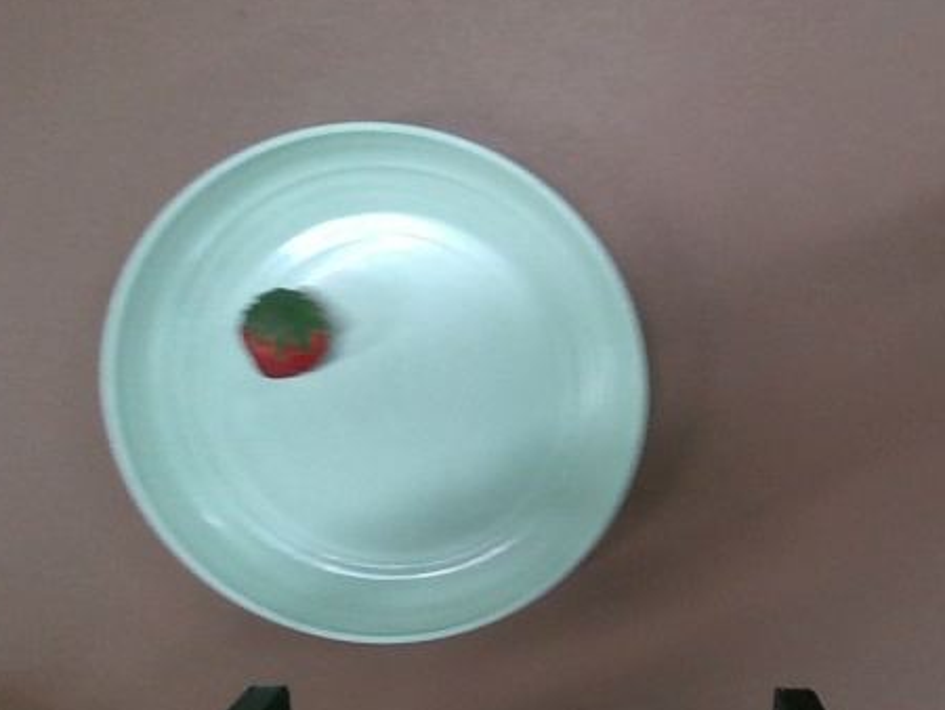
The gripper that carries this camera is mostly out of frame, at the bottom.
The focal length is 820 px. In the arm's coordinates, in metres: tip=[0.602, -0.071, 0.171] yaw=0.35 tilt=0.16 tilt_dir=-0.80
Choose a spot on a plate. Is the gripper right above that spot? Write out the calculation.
Plate: pixel (465, 440)
Spot straight below the gripper: (531, 456)
Error right in the picture: about -0.026 m
Error up in the picture: about 0.007 m
Picture right, in the arm's axes = (cos(yaw), sin(yaw)) = (cos(0.35), sin(0.35)) = (0.939, 0.343)
Picture up, in the arm's axes = (-sin(yaw), cos(yaw)) = (-0.343, 0.939)
Move = error right * picture right + error up * picture up = -0.026 * (0.939, 0.343) + 0.007 * (-0.343, 0.939) = (-0.027, -0.002) m
New position = tip + move = (0.602, -0.071) + (-0.027, -0.002) = (0.575, -0.073) m
Distance to move = sqrt((-0.027)^2 + (-0.002)^2) = 0.027 m
Lined up (within 0.02 m)? 0.027 >= 0.02, so no
